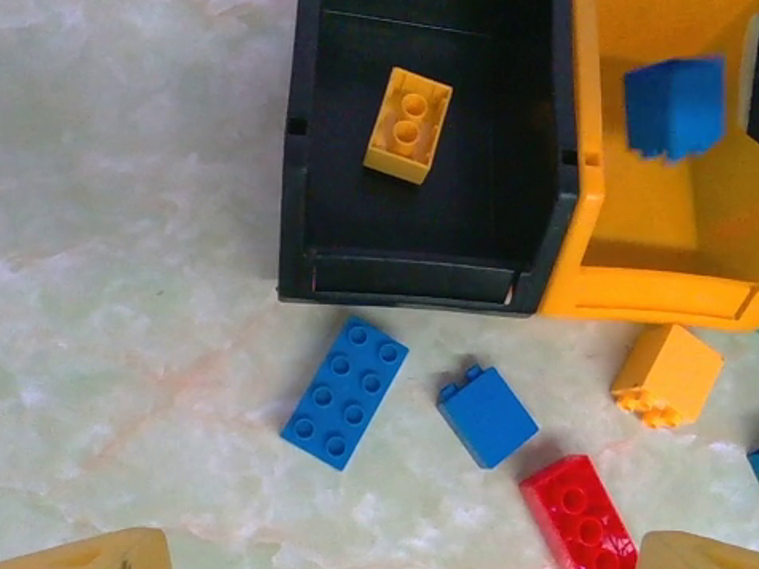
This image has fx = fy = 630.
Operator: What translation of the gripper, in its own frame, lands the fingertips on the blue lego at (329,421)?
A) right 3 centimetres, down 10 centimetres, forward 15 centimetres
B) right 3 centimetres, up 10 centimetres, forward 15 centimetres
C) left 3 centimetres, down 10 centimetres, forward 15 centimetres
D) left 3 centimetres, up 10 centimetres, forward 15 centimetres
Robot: C
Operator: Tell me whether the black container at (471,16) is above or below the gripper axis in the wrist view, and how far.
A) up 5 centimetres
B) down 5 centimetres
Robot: A
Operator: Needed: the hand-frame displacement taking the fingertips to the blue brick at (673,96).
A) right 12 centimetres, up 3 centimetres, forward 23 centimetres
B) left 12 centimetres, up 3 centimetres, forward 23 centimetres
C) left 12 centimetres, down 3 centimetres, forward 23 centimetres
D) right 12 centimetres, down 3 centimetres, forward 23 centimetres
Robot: A
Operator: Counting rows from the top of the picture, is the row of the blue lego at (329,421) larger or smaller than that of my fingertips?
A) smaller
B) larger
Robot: A
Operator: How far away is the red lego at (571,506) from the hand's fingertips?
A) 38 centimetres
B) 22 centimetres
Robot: B
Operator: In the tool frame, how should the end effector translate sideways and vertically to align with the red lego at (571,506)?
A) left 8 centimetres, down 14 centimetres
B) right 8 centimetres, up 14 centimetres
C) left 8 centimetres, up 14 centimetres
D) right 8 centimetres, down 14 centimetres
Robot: D
